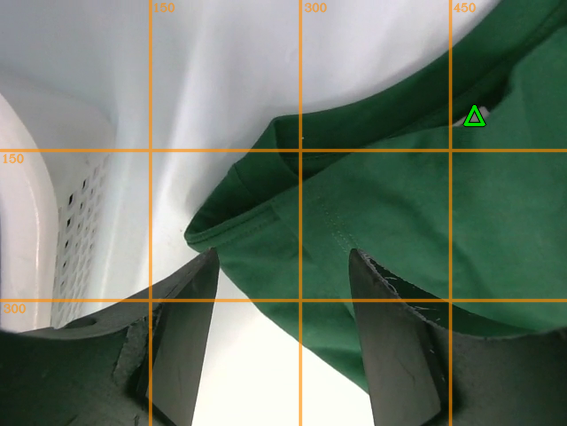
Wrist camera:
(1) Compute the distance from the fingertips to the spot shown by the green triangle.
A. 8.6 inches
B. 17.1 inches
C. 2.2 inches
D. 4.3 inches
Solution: D
